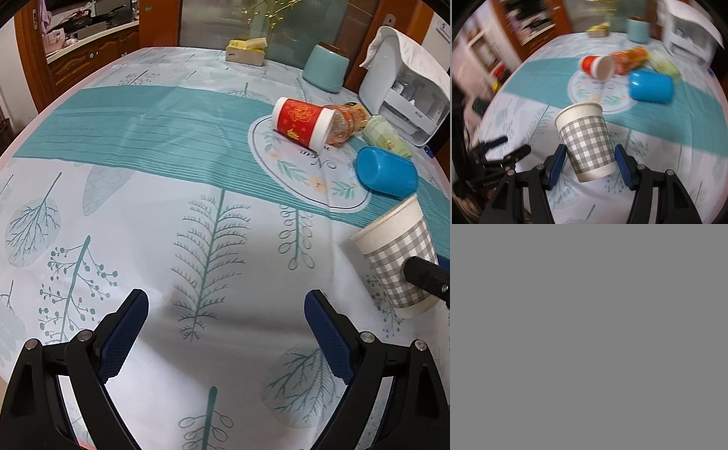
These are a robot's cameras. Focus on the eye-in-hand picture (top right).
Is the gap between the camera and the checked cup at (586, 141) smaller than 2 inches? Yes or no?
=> No
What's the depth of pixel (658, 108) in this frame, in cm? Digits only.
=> 20.5
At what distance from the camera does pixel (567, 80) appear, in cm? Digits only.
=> 29.7
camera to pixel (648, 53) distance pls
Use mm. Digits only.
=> 237
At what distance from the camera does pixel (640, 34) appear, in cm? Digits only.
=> 32.4
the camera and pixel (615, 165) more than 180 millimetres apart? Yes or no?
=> No
